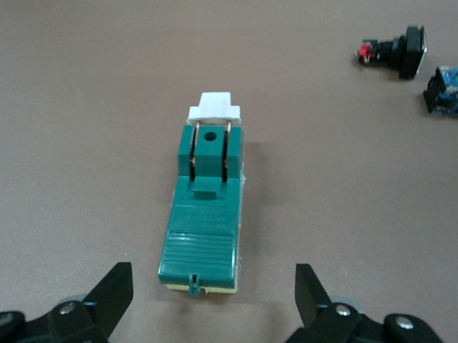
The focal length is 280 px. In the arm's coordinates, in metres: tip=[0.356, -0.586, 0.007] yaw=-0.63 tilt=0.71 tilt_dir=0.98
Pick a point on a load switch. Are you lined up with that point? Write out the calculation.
Load switch: at (203, 214)
Going straight down, the gripper lands at: (213, 279)
Gap right in the picture: about -0.006 m
Gap up in the picture: about 0.035 m
Picture right, in the arm's axes = (cos(yaw), sin(yaw)) = (cos(-0.63), sin(-0.63)) = (0.808, -0.589)
Picture up, in the arm's axes = (-sin(yaw), cos(yaw)) = (0.589, 0.808)
Move = gap right * picture right + gap up * picture up = -0.006 * (0.808, -0.589) + 0.035 * (0.589, 0.808) = (0.016, 0.032) m
Goal = tip + move = (0.356, -0.586) + (0.016, 0.032) = (0.372, -0.554) m
Distance to move = sqrt(0.016^2 + 0.032^2) = 0.036 m
Lined up (within 0.02 m)? 0.036 >= 0.02, so no
